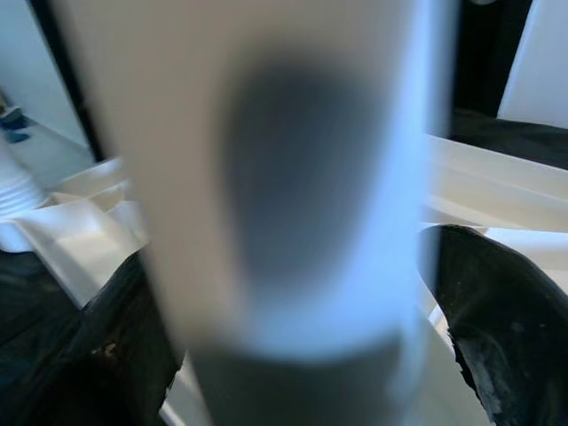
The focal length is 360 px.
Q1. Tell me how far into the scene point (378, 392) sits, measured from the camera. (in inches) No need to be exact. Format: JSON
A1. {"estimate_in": 3}

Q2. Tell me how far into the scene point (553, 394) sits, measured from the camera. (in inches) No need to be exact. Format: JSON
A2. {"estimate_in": 2}

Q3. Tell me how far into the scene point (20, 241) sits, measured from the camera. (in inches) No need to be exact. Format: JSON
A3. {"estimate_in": 12}

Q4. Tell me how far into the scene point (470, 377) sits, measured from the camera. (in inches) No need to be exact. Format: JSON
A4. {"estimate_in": 3}

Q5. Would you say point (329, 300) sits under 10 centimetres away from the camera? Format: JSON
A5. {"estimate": true}

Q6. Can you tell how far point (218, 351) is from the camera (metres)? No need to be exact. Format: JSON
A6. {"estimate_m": 0.07}

